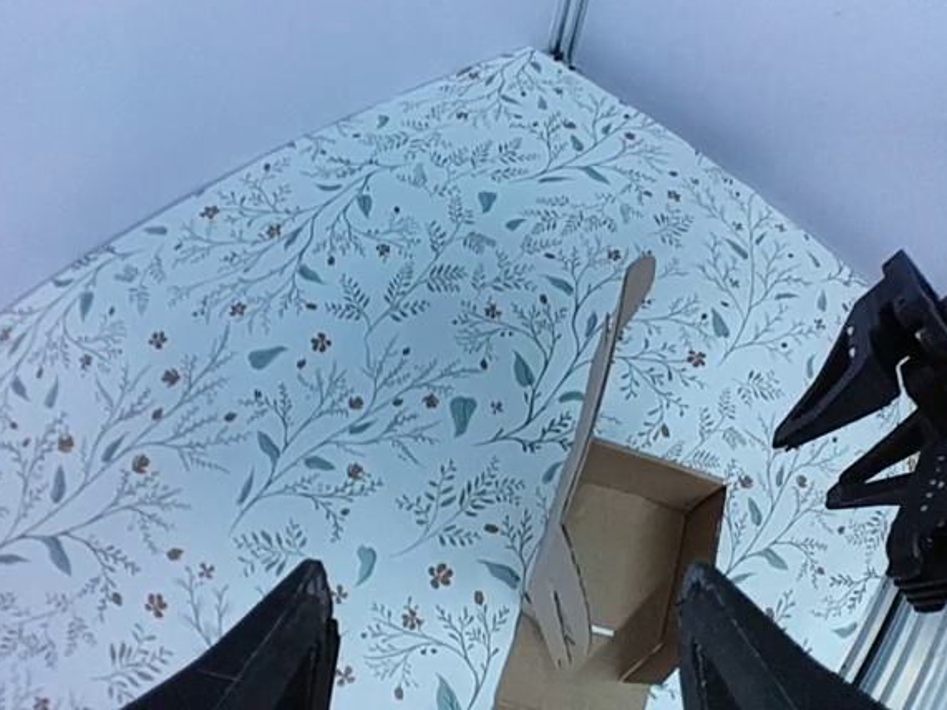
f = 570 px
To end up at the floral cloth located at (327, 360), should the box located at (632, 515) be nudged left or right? left
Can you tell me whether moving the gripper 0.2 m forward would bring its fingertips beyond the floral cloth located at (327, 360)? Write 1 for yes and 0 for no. 0
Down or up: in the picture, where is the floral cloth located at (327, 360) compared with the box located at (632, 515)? up
